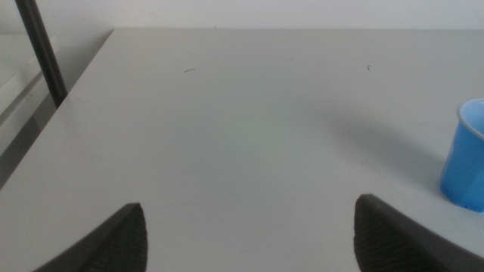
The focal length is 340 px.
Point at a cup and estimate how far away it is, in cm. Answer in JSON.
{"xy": [465, 157], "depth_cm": 27.2}
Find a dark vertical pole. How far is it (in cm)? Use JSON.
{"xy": [41, 49], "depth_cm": 39.2}
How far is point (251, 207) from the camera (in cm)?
29.1
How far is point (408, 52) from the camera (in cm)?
54.2
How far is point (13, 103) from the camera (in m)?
0.446
